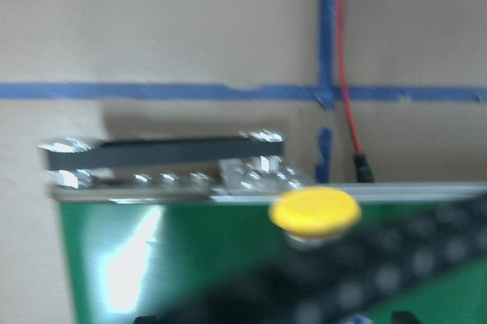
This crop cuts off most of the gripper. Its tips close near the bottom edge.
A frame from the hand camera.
1. Would the tool's pointing direction hit within 35 mm of the yellow cap? (yes/no)
No
2. how far forward along the tool axis is the yellow cap relative to the finger tips
Answer in millimeters.
32
